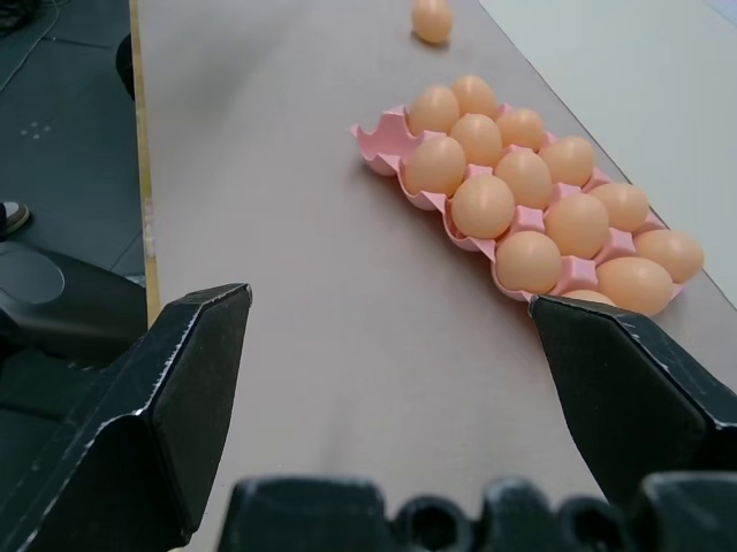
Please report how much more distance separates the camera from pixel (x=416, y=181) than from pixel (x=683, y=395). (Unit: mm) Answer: The front-to-back separation from pixel (x=683, y=395) back to pixel (x=416, y=181) is 240 mm.
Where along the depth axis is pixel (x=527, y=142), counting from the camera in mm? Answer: Pixel (x=527, y=142) sits 337 mm from the camera.
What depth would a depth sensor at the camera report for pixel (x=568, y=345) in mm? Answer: The estimated depth of pixel (x=568, y=345) from the camera is 89 mm.
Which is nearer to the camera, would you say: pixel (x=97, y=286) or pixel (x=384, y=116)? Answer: Between pixel (x=97, y=286) and pixel (x=384, y=116), the one more in the foreground is pixel (x=384, y=116).
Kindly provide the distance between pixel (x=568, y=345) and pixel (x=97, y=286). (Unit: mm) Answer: Taking depth into account, pixel (x=568, y=345) and pixel (x=97, y=286) are 458 mm apart.
